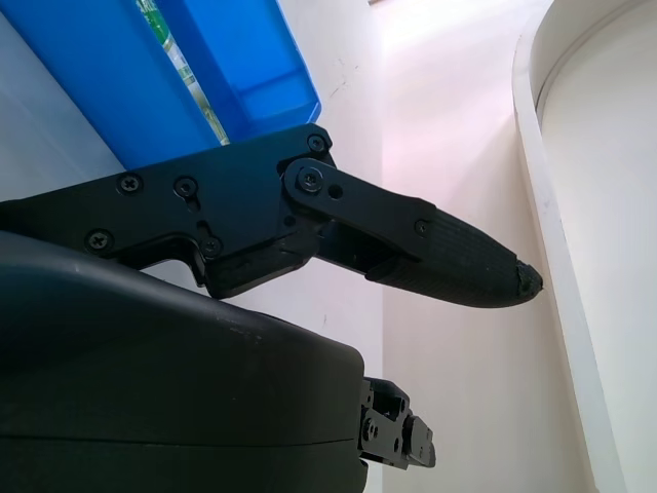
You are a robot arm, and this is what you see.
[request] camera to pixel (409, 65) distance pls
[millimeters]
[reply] Pixel (409, 65) has a depth from the camera of 916 mm.
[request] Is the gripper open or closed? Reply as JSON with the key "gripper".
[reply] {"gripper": "open"}
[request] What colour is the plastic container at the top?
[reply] The plastic container at the top is blue.
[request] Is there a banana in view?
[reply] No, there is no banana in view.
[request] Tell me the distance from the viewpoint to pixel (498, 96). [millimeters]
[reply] Pixel (498, 96) appears at a camera distance of 787 mm.
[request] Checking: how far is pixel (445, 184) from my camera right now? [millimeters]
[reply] Measured from the camera, pixel (445, 184) is 754 mm away.
